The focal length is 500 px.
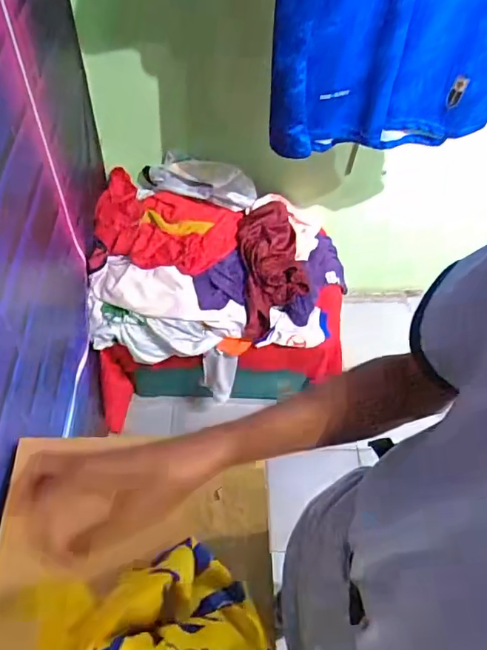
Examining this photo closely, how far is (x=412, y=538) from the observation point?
35.3cm

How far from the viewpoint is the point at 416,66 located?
938 millimetres

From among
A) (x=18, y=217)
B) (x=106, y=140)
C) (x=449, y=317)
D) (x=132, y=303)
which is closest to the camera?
(x=449, y=317)

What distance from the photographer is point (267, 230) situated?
129.3cm

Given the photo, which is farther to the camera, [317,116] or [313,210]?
[313,210]

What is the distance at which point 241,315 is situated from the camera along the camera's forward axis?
1.29m

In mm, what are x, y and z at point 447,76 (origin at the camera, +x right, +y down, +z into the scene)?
(385, -469, 952)

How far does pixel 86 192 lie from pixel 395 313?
130.8 centimetres

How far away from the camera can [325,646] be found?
464 mm

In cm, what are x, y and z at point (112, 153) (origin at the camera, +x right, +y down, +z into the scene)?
(-39.3, -51.5, 151.5)

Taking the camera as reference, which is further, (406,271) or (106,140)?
(406,271)

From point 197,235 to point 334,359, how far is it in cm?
52.3

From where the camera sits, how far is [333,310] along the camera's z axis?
4.536 feet

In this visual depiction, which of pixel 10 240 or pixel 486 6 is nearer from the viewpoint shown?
pixel 486 6

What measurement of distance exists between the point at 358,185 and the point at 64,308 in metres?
0.95

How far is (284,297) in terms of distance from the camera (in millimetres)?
1361

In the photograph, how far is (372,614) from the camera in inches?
14.71

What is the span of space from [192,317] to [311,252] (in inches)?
17.54

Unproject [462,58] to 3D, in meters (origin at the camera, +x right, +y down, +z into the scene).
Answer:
(0.404, -0.490, 0.928)

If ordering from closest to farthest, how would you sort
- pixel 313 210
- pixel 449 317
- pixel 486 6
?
pixel 449 317
pixel 486 6
pixel 313 210

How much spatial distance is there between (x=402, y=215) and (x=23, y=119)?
1.30 metres

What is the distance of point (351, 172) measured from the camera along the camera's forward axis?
150.5 centimetres

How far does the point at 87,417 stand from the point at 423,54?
4.328 ft
